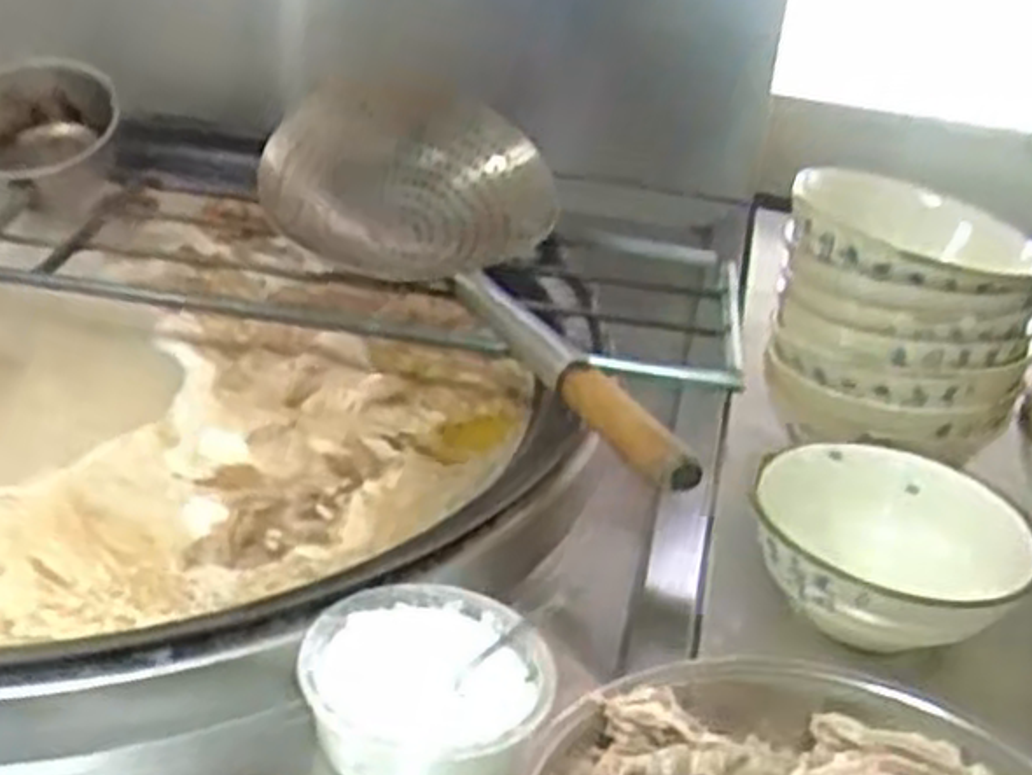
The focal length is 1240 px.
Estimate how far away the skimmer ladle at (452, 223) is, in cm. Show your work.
Edge pixels: (257, 170), (703, 471)
Actual size ≈ 34.6 cm
Size in the image = √((703 - 257)² + (471 - 170)²) = 538 px
Distance = focal length · actual size / size in the image = 1240 · 34.6 / 538 = 79.7 cm
